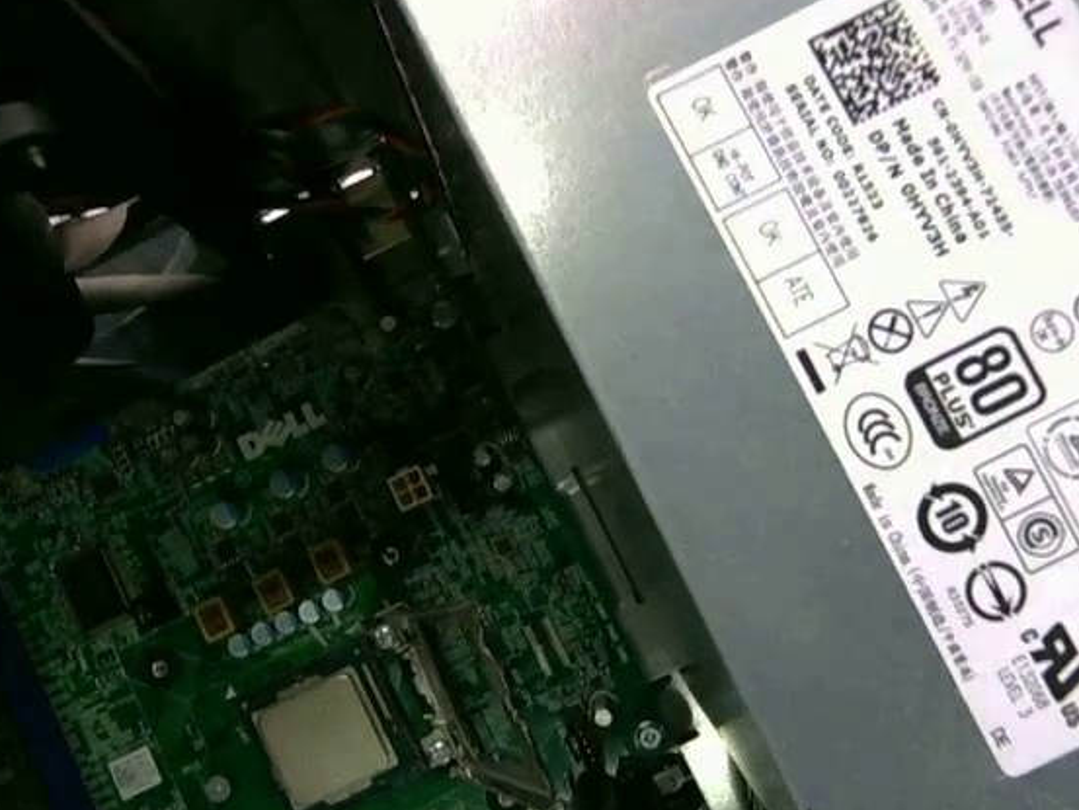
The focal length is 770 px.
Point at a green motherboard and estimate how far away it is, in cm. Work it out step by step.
Position in the image: (307, 598)
Endpoints: (73, 753), (562, 506)
Apparent span = sqrt((562 - 73)**2 + (753 - 506)**2) = 548 px
True span ~ 15.9 cm
Depth = focal length * true span / apparent span = 770 * 15.9 / 548 = 22.3 cm
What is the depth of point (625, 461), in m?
0.08
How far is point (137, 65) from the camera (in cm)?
12.4
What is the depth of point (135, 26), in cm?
11.9
